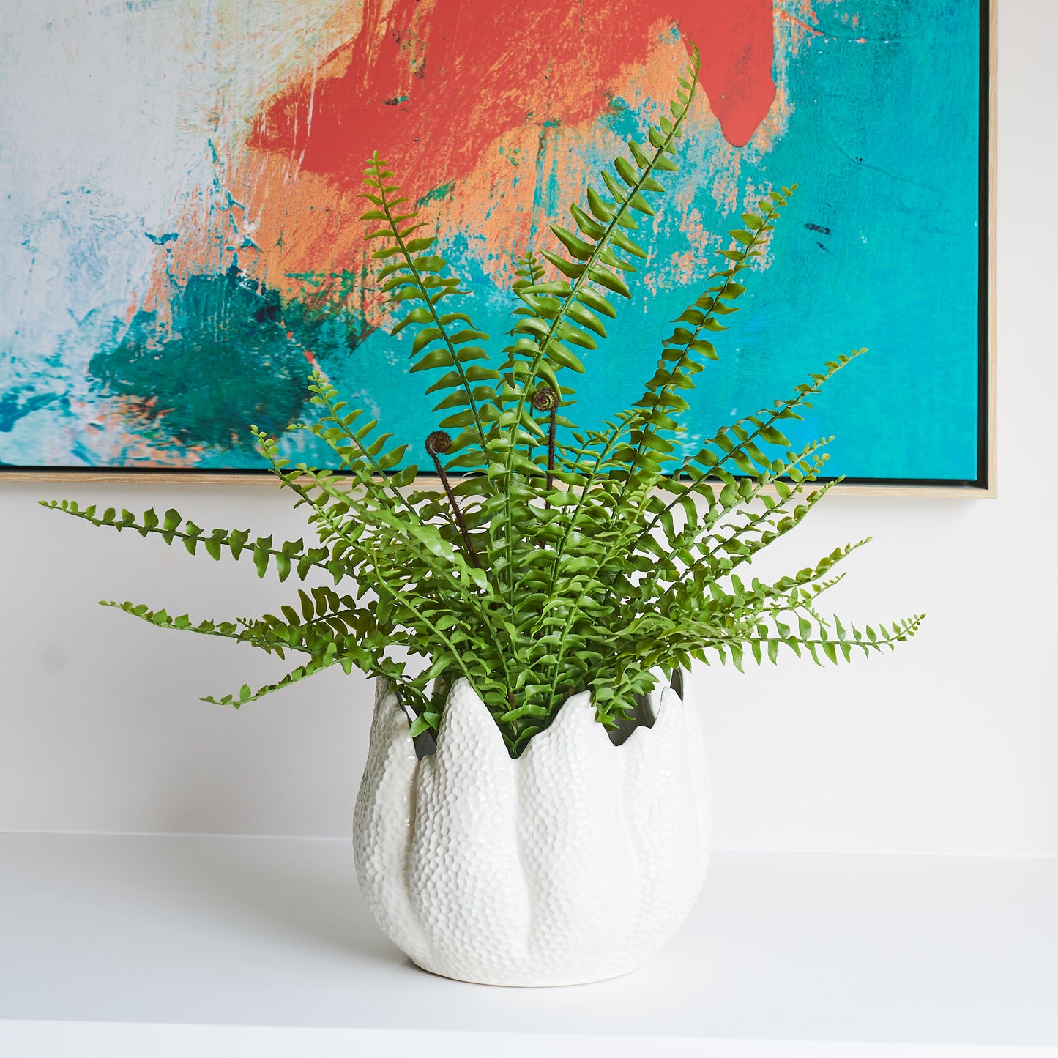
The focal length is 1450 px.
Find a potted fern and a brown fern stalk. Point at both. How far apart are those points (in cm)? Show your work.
Potted fern: pixel (541, 597), depth ~ 78.1 cm
Brown fern stalk: pixel (435, 453), depth ~ 79.0 cm
Offset in the image plane ~ 9.7 cm
Depth offset = 79.0 - 78.1 = 0.9 cm
Total distance = sqrt(offset in the image plane**2 + depth offset**2) = sqrt(9.7**2 + 0.9**2) = 9.7 cm
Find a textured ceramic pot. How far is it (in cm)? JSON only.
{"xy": [531, 842], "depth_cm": 76.4}
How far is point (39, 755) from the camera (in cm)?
110.0
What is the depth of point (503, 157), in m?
1.07
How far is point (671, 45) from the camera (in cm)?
106.5
